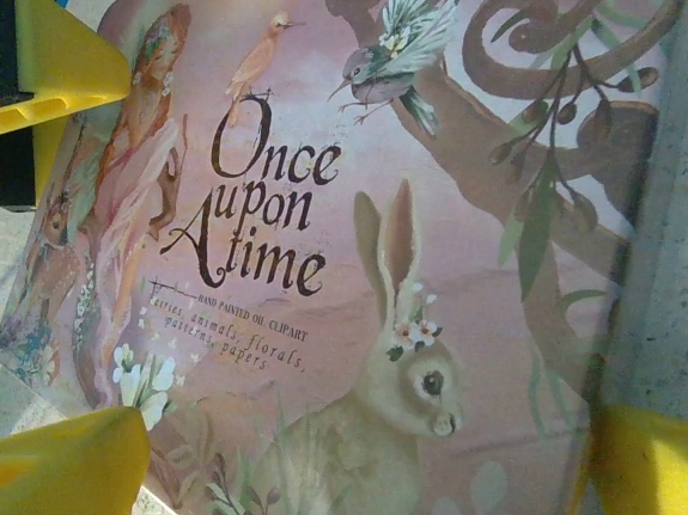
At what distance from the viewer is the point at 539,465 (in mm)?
77

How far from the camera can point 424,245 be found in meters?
0.098

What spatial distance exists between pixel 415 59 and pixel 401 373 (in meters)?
0.072

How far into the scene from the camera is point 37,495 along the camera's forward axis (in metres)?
0.067

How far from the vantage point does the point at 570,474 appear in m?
0.074

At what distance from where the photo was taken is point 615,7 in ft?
0.278

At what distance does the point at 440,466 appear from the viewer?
8.6 centimetres

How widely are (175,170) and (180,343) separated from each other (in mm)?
59

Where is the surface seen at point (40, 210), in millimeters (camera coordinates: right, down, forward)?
(-140, -21, 218)

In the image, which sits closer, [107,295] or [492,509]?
[492,509]

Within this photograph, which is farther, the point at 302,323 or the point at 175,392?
the point at 175,392

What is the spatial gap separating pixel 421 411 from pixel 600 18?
82 mm

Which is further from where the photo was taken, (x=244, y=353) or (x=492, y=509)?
(x=244, y=353)

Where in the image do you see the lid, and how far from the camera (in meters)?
(367,239), 0.107 meters

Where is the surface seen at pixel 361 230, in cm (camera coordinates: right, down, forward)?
(0.4, -0.6, 10.8)

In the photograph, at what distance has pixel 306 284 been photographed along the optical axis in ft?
0.378

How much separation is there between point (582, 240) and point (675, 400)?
91 mm

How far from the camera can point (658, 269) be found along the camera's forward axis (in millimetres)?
143
